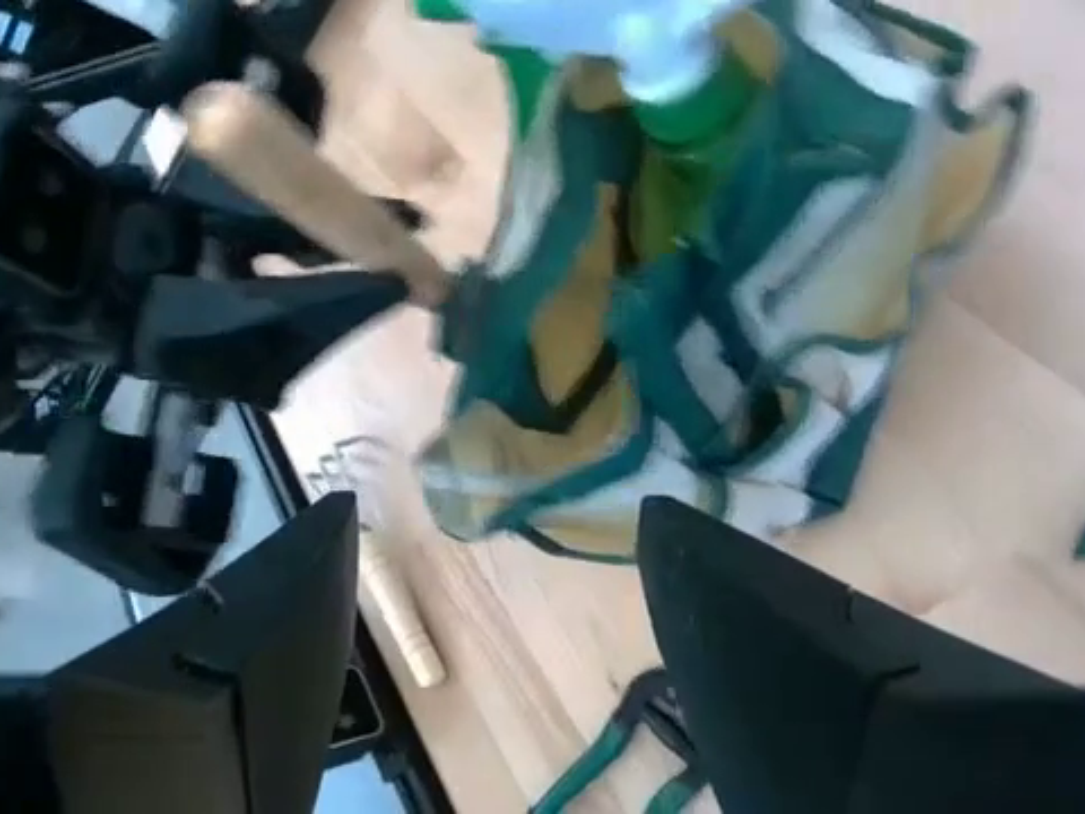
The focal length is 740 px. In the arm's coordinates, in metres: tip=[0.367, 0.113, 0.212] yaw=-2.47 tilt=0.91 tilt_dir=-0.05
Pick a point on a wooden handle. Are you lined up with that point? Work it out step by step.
Wooden handle: at (247, 136)
Where the gripper would land if lowered straight down: (888, 536)
Error right in the picture ~ -0.053 m
Error up in the picture ~ 0.078 m
Picture right, in the arm's axes = (cos(yaw), sin(yaw)) = (cos(-2.47), sin(-2.47)) = (-0.783, -0.622)
Picture up, in the arm's axes = (-sin(yaw), cos(yaw)) = (0.622, -0.783)
Move = error right * picture right + error up * picture up = -0.053 * (-0.783, -0.622) + 0.078 * (0.622, -0.783) = (0.090, -0.028) m
Target = tip + move = (0.367, 0.113) + (0.090, -0.028) = (0.457, 0.085) m
Distance to move = sqrt(0.090**2 + (-0.028)**2) = 0.094 m
Lined up (within 0.02 m)? 0.094 >= 0.02, so no
